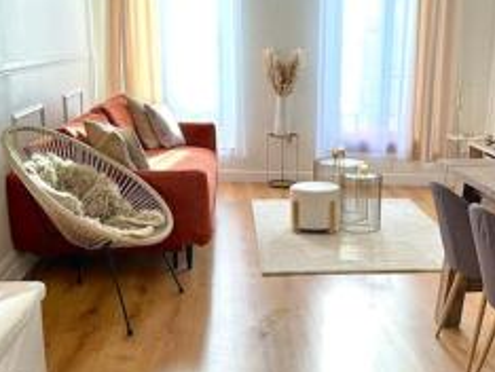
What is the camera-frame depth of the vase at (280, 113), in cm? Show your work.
Opposite edges: (282, 96), (280, 135)
Physical size across the view ≈ 33.6 cm
Size in pixels = √((282 − 280)² + (135 − 96)²) = 39 px
Focal length ≈ 730 px
Distance from the camera = focal length × physical size ÷ size in pixels = 730 × 33.6 ÷ 39 = 628.9 cm
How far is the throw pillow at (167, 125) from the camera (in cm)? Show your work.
Opposite edges: (157, 103), (174, 147)
Physical size across the view ≈ 34.0 cm
Size in pixels = √((174 − 157)² + (147 − 103)²) = 47 px
Distance from the camera = focal length × physical size ÷ size in pixels = 730 × 34.0 ÷ 47 = 528.1 cm
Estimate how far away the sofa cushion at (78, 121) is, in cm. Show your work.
Opposite edges: (63, 133), (100, 108)
Physical size across the view ≈ 24.2 cm
Size in pixels = √((100 − 63)² + (133 − 108)²) = 45 px
Distance from the camera = focal length × physical size ÷ size in pixels = 730 × 24.2 ÷ 45 = 392.6 cm
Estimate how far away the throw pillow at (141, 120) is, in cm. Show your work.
Opposite edges: (132, 98), (152, 149)
Physical size across the view ≈ 38.8 cm
Size in pixels = √((152 − 132)² + (149 − 98)²) = 55 px
Distance from the camera = focal length × physical size ÷ size in pixels = 730 × 38.8 ÷ 55 = 515.0 cm
